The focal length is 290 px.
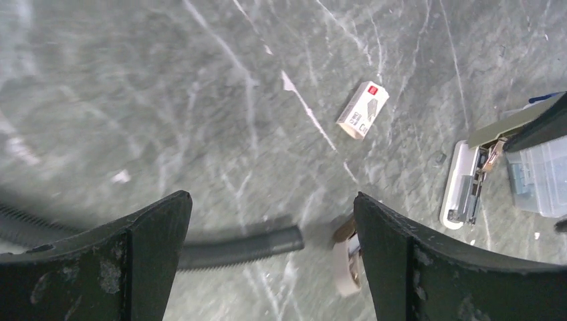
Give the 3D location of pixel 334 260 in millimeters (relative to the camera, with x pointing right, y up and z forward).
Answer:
(48, -92, 269)

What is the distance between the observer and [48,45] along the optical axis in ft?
0.786

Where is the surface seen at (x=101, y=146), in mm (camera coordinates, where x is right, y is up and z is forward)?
(-159, 14, 251)

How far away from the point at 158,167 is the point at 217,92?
0.088 meters

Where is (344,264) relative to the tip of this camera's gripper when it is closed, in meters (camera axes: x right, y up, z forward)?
(0.060, -0.072, 0.103)

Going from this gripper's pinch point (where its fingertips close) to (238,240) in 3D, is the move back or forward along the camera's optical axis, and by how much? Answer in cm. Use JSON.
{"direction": "forward", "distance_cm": 11.6}

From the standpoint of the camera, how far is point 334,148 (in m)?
0.306

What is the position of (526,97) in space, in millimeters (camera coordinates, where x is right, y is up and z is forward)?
(319, 84, 374)

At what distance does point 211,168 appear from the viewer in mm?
275

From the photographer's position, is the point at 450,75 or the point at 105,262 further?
the point at 450,75

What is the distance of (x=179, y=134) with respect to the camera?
0.267 metres

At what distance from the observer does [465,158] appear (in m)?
0.331

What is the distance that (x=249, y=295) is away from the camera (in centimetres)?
28.5

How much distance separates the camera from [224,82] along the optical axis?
0.277 m

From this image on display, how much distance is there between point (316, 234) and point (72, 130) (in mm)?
246

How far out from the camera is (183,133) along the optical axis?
0.879ft

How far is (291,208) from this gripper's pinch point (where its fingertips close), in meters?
0.150

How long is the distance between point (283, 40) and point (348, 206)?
185mm

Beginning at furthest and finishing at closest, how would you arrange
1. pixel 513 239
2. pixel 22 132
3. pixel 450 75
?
pixel 513 239, pixel 450 75, pixel 22 132

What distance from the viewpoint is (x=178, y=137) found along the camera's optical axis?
10.51 inches

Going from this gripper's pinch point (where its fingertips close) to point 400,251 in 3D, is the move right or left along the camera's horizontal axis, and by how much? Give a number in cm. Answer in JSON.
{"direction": "right", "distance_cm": 4.3}

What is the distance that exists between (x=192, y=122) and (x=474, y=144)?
0.304 m

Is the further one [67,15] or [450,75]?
[450,75]

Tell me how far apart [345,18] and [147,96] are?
0.217 metres

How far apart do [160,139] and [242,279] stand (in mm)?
155

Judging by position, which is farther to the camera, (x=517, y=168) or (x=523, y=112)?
(x=517, y=168)

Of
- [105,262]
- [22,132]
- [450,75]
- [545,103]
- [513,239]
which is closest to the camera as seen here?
[105,262]
